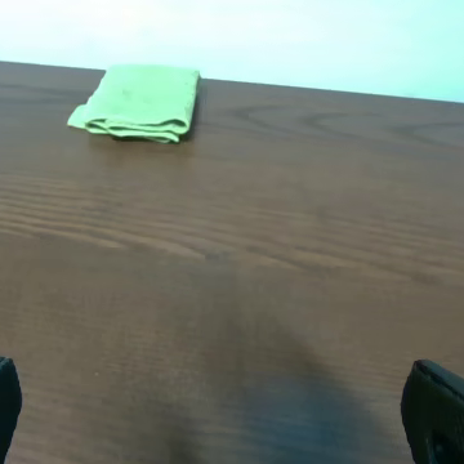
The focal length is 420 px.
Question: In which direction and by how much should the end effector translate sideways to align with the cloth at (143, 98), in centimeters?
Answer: 7.4 left

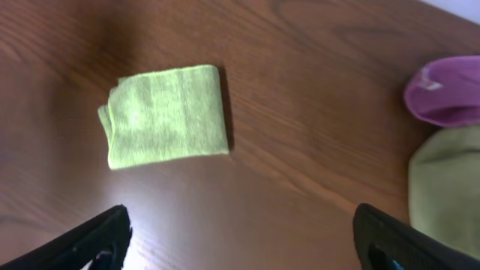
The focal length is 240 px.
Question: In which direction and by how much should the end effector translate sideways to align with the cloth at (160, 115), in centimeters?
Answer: 9.9 left

